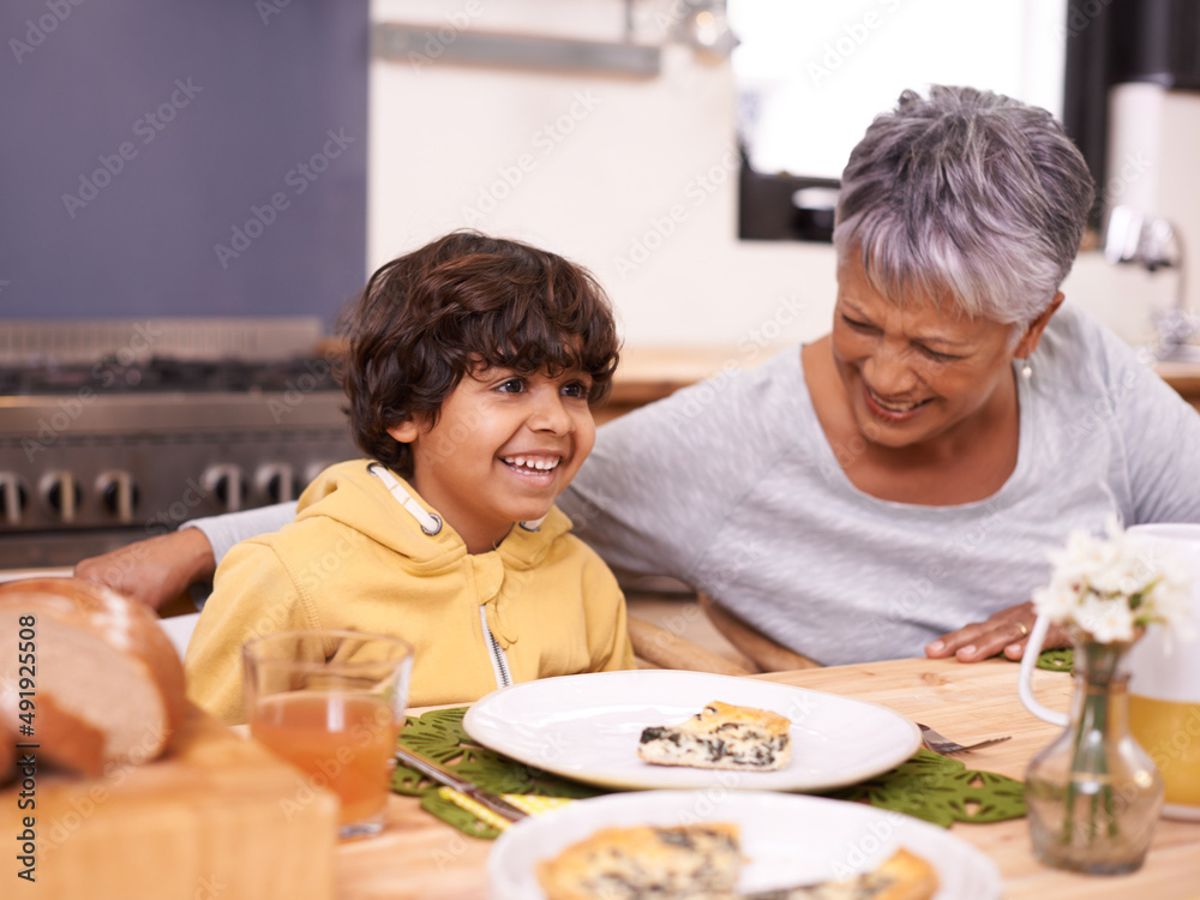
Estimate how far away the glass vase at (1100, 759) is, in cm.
69.3
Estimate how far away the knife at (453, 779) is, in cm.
80.1
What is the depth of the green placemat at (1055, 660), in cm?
123.6
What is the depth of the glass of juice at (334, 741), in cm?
72.2
